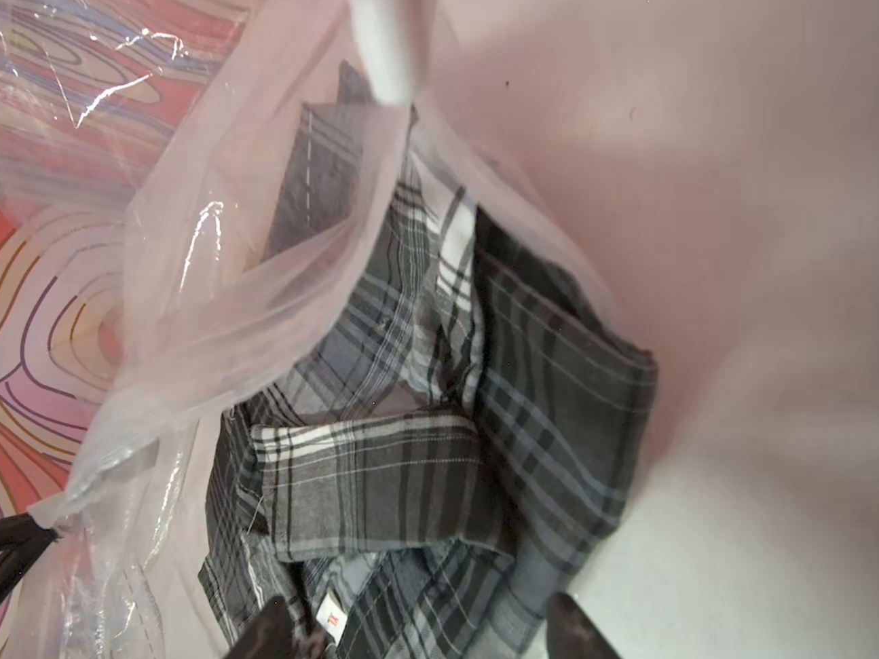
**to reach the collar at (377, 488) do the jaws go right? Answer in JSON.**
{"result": false}

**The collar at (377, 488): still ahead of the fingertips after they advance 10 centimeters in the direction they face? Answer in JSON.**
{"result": false}

